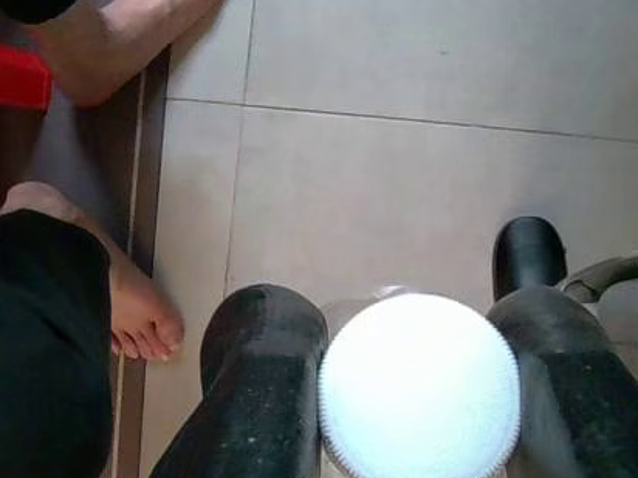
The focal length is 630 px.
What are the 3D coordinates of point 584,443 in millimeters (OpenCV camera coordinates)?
(27, 21, 60)

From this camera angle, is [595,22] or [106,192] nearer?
[595,22]

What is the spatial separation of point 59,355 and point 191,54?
434 mm

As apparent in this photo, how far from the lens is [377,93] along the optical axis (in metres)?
0.64

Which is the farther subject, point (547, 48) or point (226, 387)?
point (547, 48)

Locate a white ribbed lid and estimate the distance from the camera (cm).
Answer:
(417, 396), 7.8 cm

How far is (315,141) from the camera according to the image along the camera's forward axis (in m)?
0.66

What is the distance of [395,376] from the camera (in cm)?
8.0

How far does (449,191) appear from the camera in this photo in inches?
24.64

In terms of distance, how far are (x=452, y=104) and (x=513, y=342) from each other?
1.873 ft

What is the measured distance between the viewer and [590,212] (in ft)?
1.96

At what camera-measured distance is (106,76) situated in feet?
2.13

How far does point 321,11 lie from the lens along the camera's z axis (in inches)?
25.83

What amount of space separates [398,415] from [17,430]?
0.26 m

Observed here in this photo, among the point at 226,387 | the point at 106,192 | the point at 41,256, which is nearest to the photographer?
the point at 226,387

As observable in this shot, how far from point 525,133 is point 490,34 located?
0.336ft

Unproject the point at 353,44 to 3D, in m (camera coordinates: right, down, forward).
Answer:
(0.036, -0.194, 0.648)

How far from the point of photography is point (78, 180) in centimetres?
71.0
